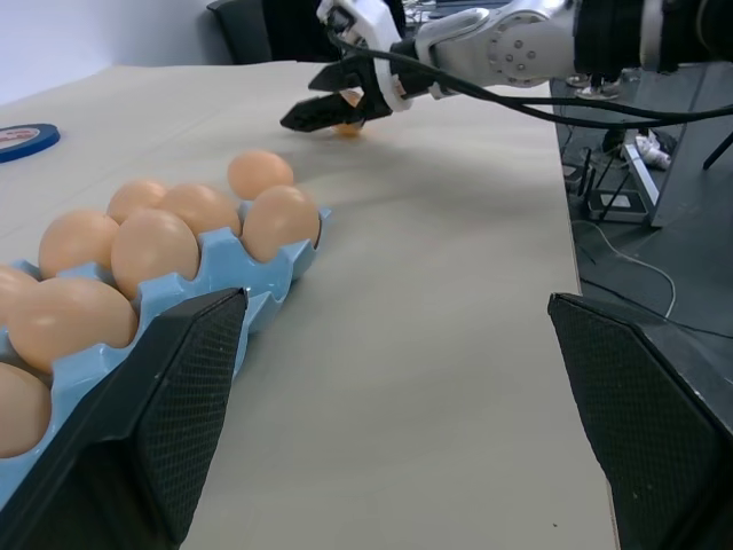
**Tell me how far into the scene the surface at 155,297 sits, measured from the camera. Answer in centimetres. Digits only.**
20.0

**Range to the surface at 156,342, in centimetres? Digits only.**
7.0

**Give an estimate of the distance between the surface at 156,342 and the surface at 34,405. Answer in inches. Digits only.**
4.8

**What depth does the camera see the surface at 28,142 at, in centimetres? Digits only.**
51.2

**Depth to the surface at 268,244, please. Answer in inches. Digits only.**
9.7

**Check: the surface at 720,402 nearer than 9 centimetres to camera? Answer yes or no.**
Yes

